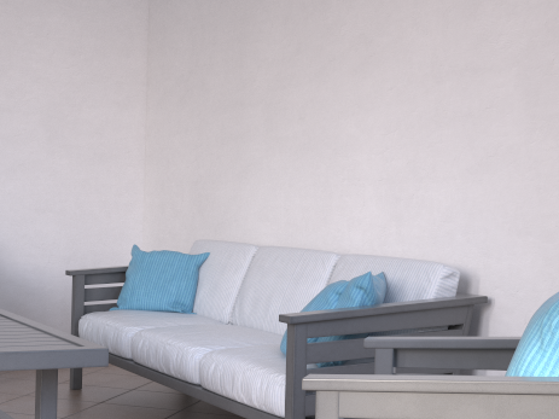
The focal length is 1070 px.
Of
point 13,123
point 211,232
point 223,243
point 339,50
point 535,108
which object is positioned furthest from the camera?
point 13,123

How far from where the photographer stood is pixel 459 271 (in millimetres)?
4049

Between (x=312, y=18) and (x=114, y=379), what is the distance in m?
2.16

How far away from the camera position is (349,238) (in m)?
4.66

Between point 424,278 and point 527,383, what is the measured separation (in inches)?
69.8

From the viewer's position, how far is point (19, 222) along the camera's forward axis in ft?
20.3

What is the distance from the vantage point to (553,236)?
3652 mm

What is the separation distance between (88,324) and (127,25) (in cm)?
219

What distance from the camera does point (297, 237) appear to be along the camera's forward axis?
5.02m

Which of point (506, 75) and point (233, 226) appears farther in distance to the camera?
point (233, 226)

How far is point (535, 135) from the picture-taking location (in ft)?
12.2

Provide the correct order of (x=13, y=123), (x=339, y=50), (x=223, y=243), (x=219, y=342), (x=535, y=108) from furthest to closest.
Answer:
(x=13, y=123) → (x=223, y=243) → (x=339, y=50) → (x=219, y=342) → (x=535, y=108)

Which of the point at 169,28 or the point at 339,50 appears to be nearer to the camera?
the point at 339,50

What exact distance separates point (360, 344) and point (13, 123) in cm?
327

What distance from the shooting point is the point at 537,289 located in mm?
3706

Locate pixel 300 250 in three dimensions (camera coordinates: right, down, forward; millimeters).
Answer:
(85, 177, 4648)

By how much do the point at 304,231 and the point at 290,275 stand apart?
16.7 inches

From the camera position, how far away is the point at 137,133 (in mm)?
6550

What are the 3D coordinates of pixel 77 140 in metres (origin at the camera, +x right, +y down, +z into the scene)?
(-1.21, -0.41, 6.36)

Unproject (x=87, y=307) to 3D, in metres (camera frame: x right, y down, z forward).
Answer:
(-0.97, 0.49, 5.33)

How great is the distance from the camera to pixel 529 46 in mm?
3766

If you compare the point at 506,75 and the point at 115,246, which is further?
the point at 115,246

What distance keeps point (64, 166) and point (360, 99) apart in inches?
92.9
